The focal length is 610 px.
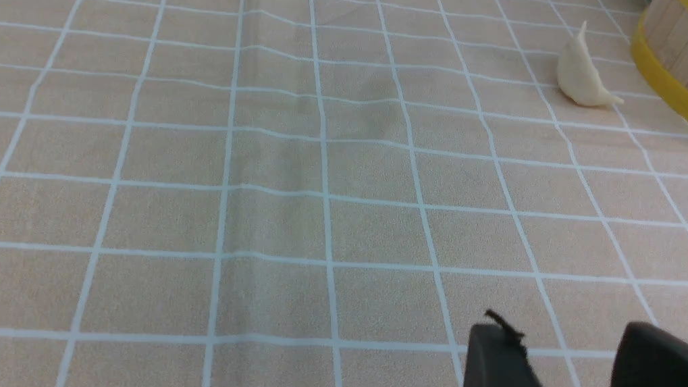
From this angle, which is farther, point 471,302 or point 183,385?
point 471,302

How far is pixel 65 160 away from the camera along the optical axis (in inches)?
10.63

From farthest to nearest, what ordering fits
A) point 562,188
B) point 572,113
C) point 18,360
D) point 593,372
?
point 572,113 → point 562,188 → point 593,372 → point 18,360

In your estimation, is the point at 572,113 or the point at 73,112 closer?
the point at 73,112

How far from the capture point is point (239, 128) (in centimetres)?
31.0

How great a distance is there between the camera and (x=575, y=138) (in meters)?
0.366

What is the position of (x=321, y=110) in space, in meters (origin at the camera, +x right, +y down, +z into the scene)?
(-0.013, -0.046, 0.336)

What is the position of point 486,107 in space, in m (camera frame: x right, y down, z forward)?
(0.086, -0.052, 0.372)

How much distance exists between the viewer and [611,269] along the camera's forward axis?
290 millimetres

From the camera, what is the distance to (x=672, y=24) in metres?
0.403

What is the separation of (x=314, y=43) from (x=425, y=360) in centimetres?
22.6

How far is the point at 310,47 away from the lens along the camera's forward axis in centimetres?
38.1

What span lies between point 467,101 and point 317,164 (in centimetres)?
11.9

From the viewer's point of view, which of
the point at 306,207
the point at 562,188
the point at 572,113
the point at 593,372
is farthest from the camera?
the point at 572,113

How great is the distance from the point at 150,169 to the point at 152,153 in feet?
0.036

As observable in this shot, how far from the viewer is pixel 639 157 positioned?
36.4 centimetres

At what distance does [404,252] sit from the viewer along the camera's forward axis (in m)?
0.270

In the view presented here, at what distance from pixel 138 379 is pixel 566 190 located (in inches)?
9.18

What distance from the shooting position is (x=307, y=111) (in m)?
0.332

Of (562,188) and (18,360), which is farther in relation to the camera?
(562,188)

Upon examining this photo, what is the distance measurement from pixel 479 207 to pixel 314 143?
8.9cm

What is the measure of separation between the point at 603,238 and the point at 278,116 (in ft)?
0.576

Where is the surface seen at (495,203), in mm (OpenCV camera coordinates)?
(76, 5, 307)
